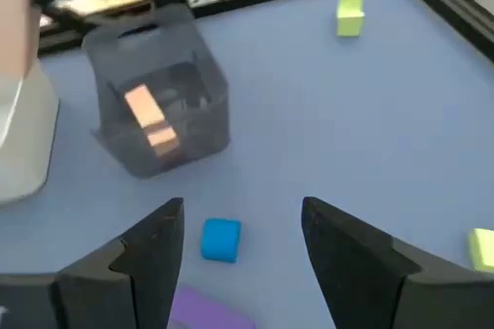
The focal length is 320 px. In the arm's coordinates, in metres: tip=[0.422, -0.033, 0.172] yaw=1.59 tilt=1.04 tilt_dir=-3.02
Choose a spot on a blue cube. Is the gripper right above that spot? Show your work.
Blue cube: at (220, 241)
Spot straight below the gripper: (267, 318)
Error right in the picture ≈ -0.033 m
Error up in the picture ≈ 0.059 m
Picture right, in the arm's axes = (cos(yaw), sin(yaw)) = (cos(1.59), sin(1.59)) = (-0.019, 1.000)
Picture up, in the arm's axes = (-sin(yaw), cos(yaw)) = (-1.000, -0.019)
Move = error right × picture right + error up × picture up = -0.033 × (-0.019, 1.000) + 0.059 × (-1.000, -0.019) = (-0.058, -0.034) m
Goal = tip + move = (0.422, -0.033) + (-0.058, -0.034) = (0.364, -0.067) m
Length of the move = √((-0.058)² + (-0.034)²) = 0.067 m
Lined up (within 0.02 m)? 0.067 ≥ 0.02, so no
